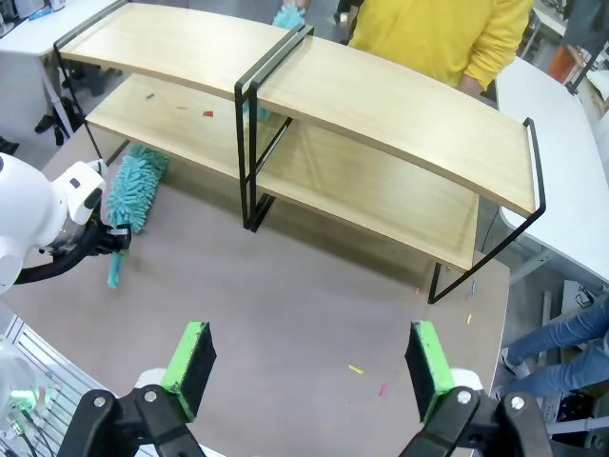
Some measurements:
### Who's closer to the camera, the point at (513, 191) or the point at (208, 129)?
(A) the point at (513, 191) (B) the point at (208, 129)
(A) the point at (513, 191)

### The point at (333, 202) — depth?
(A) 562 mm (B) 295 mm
(A) 562 mm

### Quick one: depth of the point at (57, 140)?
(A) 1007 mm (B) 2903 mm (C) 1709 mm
(C) 1709 mm

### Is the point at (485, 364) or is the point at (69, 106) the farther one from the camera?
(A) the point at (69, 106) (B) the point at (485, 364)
(A) the point at (69, 106)

